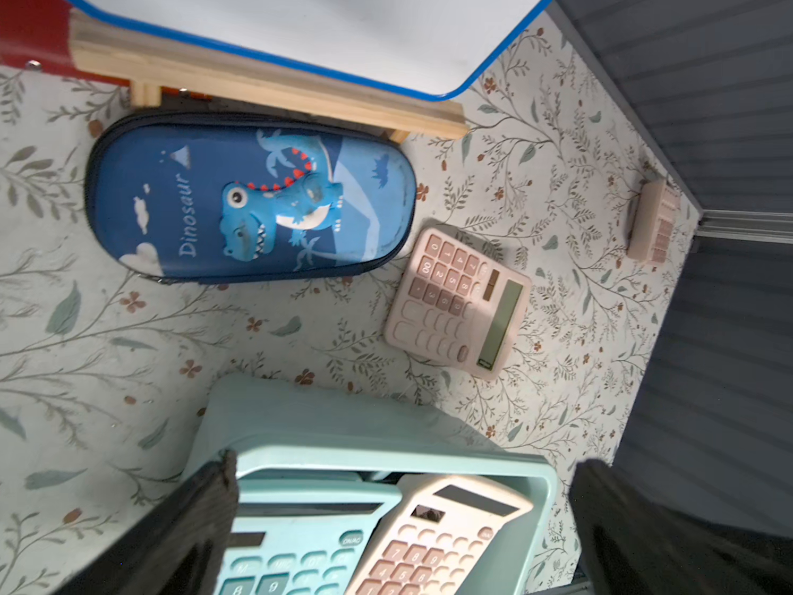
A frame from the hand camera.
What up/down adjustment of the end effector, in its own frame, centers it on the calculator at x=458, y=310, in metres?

Shift 0.114 metres down.

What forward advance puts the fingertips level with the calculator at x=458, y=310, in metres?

About 0.260 metres, forward only.

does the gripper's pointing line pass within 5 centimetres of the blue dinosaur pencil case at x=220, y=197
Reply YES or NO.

NO

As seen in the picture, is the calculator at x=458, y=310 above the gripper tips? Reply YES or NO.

YES.

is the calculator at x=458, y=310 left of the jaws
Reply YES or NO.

NO

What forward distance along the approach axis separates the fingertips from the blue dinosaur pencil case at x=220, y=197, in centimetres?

17.2 centimetres.

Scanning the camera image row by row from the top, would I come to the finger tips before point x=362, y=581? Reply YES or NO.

YES.

